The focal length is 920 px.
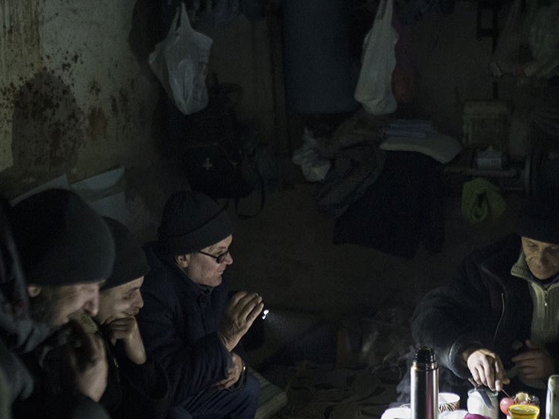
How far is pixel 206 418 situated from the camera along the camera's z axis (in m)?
4.35

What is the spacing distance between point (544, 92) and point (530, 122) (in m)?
0.25

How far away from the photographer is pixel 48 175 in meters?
4.90

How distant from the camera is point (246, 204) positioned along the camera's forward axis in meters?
6.49

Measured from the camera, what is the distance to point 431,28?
5.88 meters

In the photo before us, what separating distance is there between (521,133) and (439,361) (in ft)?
6.12

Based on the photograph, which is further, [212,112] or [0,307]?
[212,112]

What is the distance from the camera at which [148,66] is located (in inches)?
227

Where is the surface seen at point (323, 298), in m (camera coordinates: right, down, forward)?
(0.31, 0.64, 6.54)

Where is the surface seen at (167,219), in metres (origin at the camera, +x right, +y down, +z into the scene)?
(-0.51, 0.05, 4.23)

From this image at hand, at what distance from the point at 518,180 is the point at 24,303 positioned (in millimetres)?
3554

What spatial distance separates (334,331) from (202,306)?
206 centimetres

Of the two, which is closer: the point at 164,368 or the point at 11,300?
the point at 11,300

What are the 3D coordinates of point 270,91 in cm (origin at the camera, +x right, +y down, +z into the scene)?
(-6, -80, 632)

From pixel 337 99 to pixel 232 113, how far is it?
0.67 metres

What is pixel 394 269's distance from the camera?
628cm

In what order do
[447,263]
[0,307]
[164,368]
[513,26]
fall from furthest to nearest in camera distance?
1. [447,263]
2. [513,26]
3. [164,368]
4. [0,307]

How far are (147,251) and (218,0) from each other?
6.14ft

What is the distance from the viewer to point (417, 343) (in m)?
4.41

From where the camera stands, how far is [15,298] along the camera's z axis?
8.75 ft

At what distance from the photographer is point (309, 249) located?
650cm

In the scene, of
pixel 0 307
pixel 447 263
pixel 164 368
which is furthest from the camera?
pixel 447 263
